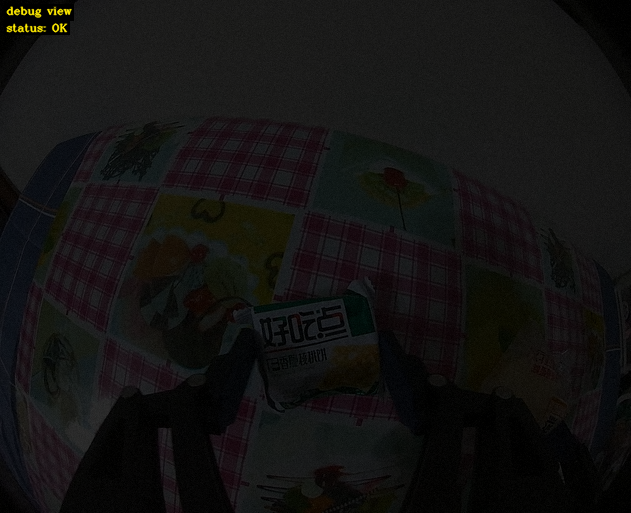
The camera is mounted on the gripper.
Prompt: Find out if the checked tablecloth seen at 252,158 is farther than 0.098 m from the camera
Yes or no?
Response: Yes

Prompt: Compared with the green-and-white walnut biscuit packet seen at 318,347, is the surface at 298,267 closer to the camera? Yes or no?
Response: No

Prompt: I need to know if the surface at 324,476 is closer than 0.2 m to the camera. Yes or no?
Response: Yes

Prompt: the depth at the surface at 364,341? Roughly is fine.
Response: 0.11 m

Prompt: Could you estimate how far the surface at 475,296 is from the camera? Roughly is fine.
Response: 0.15 m

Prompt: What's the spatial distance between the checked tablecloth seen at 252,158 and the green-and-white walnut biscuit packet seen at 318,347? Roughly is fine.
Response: 0.15 m

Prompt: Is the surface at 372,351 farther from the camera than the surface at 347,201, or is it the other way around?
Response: The surface at 347,201

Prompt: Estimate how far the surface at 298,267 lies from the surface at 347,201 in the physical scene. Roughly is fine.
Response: 0.06 m

